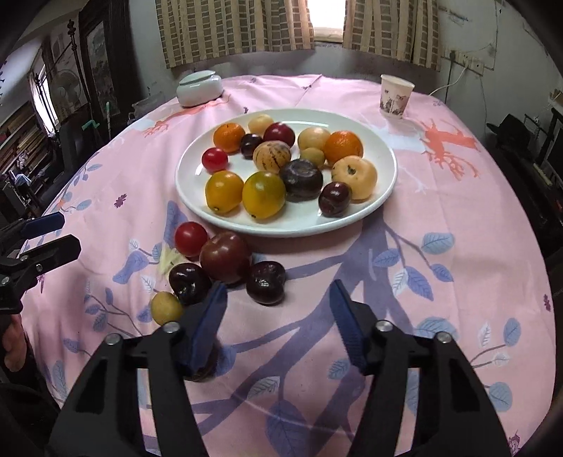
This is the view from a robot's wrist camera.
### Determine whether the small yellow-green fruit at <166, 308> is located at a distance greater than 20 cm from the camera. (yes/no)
No.

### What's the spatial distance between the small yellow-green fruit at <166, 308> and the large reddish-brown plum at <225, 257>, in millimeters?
59 mm.

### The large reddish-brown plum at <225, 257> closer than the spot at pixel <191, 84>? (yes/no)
Yes.

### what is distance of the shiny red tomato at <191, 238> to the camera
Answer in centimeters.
17.3 cm.

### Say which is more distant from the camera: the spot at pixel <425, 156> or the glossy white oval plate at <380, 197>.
The spot at pixel <425, 156>.

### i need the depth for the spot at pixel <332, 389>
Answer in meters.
0.110 m.

